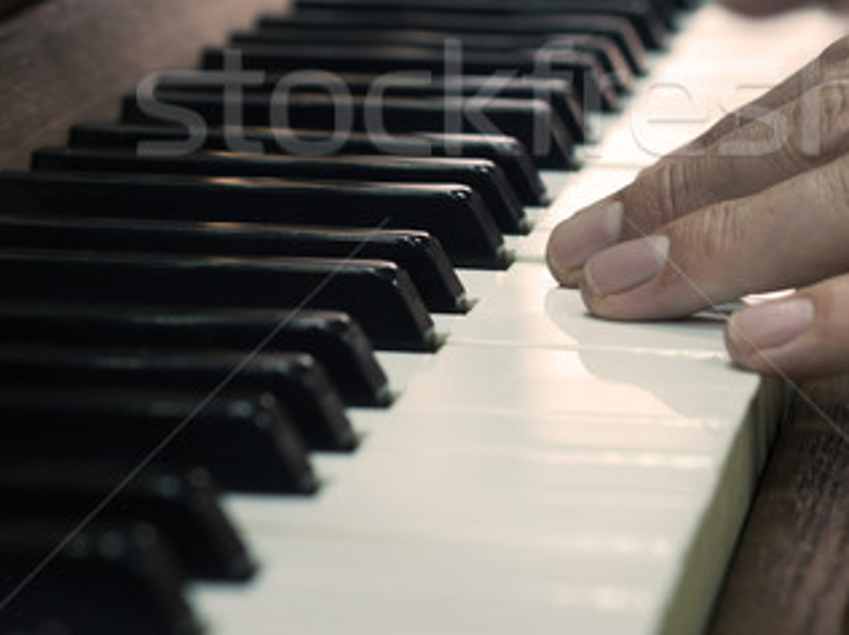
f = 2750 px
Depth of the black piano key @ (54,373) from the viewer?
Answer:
409mm
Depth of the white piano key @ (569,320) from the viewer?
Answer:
459mm
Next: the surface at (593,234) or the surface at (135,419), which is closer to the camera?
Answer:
The surface at (135,419)
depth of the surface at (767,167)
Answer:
476mm
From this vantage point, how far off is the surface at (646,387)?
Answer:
432mm
